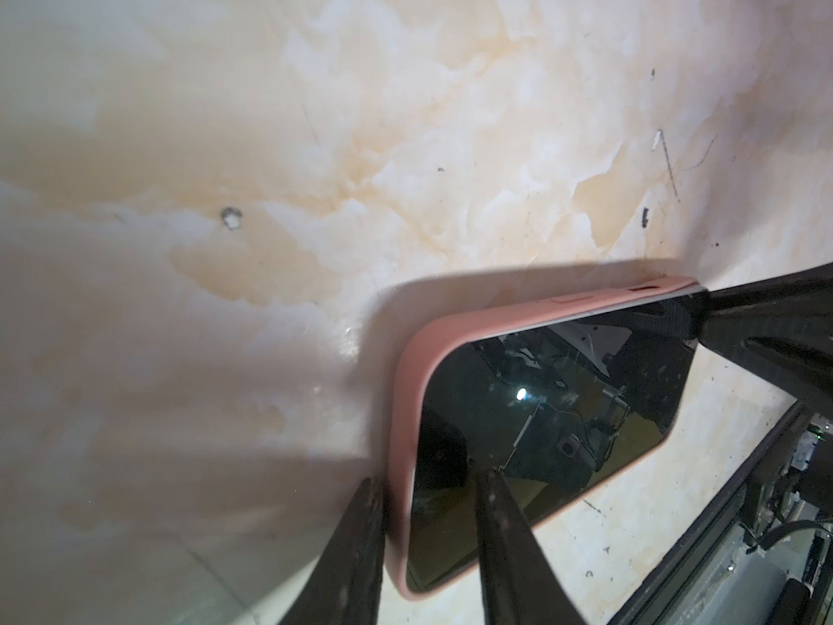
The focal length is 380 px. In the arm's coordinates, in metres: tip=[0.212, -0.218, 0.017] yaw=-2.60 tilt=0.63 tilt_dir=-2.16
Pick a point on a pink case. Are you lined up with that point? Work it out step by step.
Pink case: pixel (402, 416)
Going straight down, the gripper lands at: (425, 500)
Gap right in the image ≈ -0.006 m
Gap up in the image ≈ 0.025 m
Image right, in the arm's axes = (cos(yaw), sin(yaw)) = (cos(-2.60), sin(-2.60)) = (-0.857, -0.516)
Image up, in the arm's axes = (-sin(yaw), cos(yaw)) = (0.516, -0.857)
Move = gap right × image right + gap up × image up = -0.006 × (-0.857, -0.516) + 0.025 × (0.516, -0.857) = (0.018, -0.018) m
Target = tip + move = (0.212, -0.218) + (0.018, -0.018) = (0.230, -0.236) m
Length of the move = √(0.018² + (-0.018)²) = 0.025 m
Lined up (within 0.02 m)? 0.025 ≥ 0.02, so no
